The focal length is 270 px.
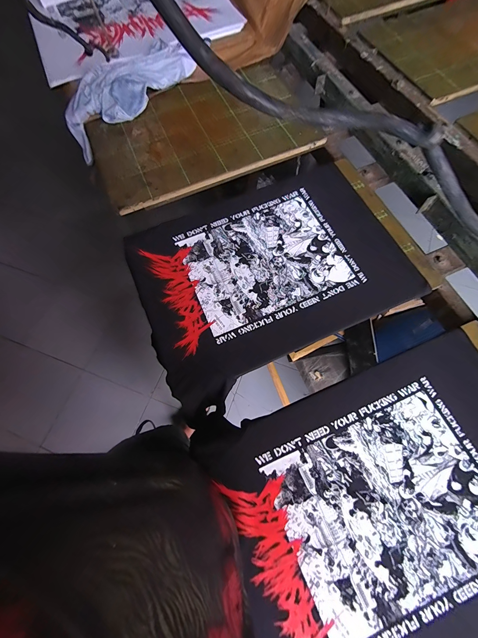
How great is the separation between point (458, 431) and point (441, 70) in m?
1.005

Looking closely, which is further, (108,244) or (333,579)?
(108,244)

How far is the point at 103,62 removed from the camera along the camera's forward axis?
2.594 feet

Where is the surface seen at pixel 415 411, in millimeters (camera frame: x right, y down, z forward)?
(308, 161, 476)

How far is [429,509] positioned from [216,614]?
1.175 feet

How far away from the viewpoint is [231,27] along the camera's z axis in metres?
0.897

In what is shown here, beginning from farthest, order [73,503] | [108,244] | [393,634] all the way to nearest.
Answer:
[108,244] > [393,634] > [73,503]

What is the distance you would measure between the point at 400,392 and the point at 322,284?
249 millimetres

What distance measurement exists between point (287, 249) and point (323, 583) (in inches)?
22.80

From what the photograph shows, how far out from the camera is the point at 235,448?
1.551ft

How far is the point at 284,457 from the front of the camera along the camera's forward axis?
0.460 metres

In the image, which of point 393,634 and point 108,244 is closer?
point 393,634

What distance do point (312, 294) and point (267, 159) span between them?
398 millimetres

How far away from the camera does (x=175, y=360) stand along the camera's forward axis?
52.5 cm

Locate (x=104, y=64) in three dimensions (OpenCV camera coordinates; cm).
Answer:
(-38.8, -73.5, 78.6)

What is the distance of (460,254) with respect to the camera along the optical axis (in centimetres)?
59.4

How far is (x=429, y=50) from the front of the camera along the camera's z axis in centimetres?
83.3

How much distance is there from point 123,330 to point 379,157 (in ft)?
4.537

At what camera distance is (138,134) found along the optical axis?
75.1cm

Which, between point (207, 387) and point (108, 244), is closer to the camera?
point (207, 387)

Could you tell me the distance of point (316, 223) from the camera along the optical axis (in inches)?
24.68

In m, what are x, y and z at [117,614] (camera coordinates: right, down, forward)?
(-0.087, 0.212, 0.195)

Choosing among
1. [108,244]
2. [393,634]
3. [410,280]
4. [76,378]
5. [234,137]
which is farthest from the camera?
[108,244]
